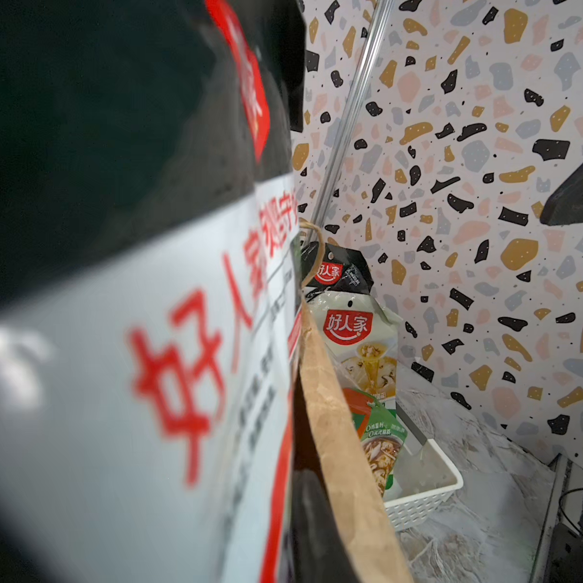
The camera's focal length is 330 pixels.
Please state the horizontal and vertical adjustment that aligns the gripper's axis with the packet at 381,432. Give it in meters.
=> right by 0.121, down by 0.218
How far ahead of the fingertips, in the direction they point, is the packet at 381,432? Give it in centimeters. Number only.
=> 22.2
